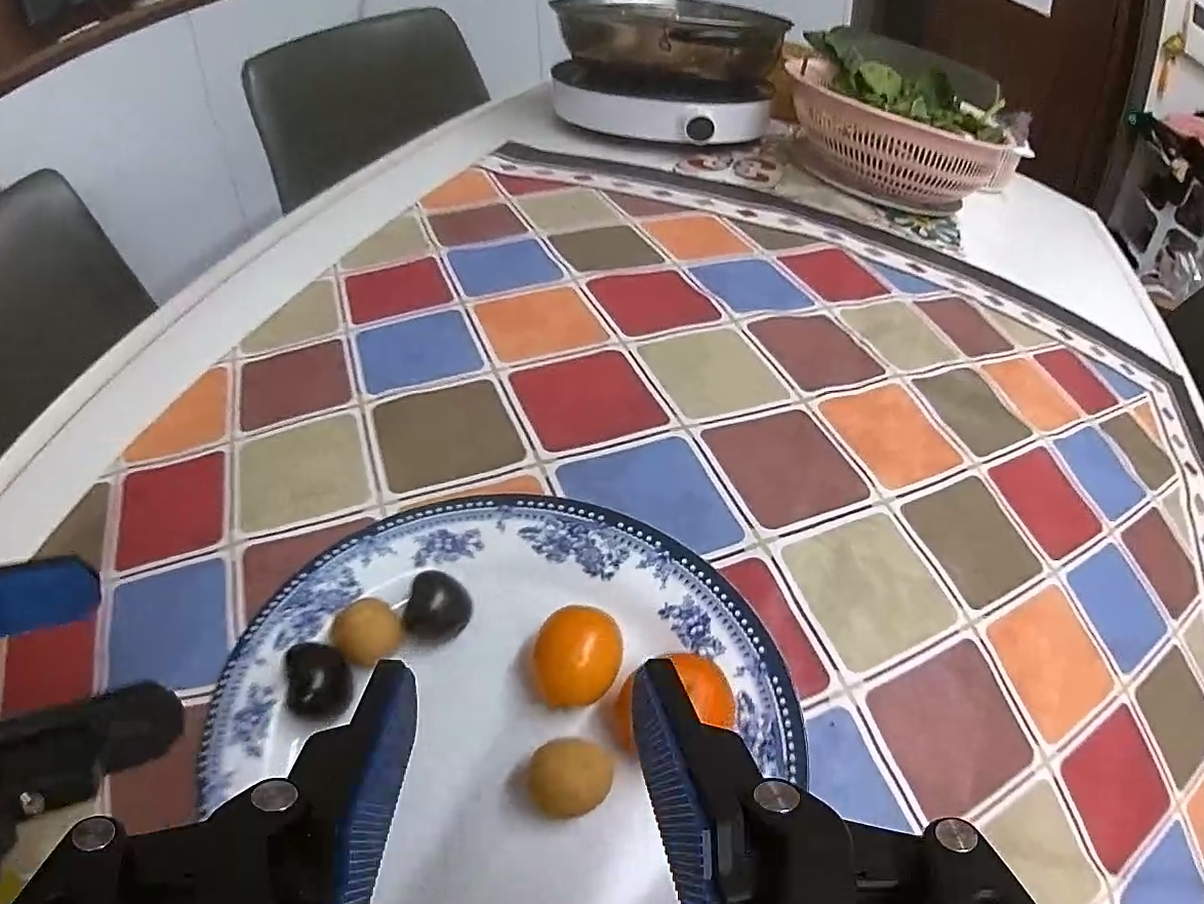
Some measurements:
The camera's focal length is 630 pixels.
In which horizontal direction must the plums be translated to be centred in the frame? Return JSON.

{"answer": "right"}

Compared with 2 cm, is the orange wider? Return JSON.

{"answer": true}

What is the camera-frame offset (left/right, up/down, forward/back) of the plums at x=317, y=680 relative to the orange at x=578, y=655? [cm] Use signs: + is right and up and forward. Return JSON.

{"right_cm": -9.1, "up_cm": -1.1, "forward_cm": 0.1}

